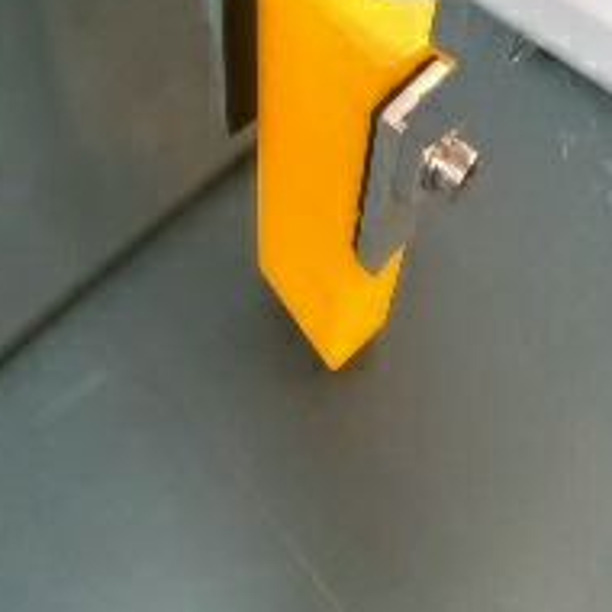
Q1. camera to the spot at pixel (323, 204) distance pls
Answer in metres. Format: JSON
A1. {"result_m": 0.139}

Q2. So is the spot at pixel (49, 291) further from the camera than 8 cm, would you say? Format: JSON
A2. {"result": true}

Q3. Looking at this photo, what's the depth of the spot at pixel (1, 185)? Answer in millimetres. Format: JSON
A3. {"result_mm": 184}

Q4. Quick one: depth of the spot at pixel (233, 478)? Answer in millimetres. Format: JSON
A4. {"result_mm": 179}

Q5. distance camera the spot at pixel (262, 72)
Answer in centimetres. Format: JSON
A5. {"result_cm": 13.8}

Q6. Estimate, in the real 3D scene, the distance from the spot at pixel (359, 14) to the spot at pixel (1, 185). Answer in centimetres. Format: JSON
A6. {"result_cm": 14.9}

